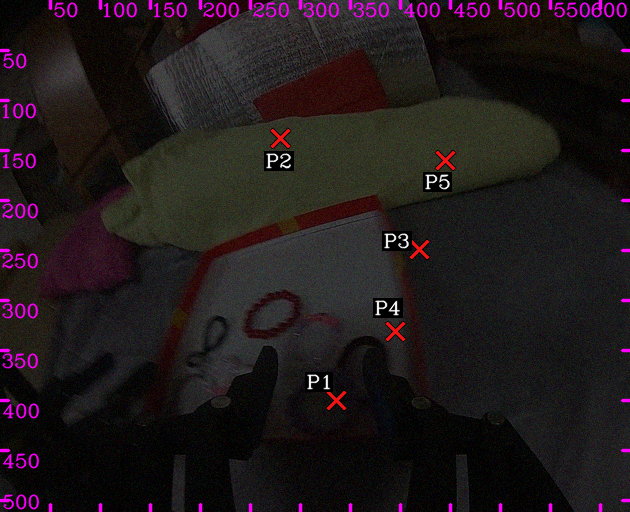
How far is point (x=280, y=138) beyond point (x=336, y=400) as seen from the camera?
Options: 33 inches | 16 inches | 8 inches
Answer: 8 inches
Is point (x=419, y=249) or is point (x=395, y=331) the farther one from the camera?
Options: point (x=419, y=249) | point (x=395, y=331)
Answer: point (x=419, y=249)
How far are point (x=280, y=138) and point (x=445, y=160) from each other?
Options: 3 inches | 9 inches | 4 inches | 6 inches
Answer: 9 inches
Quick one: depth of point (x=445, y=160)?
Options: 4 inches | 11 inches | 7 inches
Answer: 11 inches
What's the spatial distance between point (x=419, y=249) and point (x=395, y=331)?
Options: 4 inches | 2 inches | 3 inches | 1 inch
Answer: 4 inches
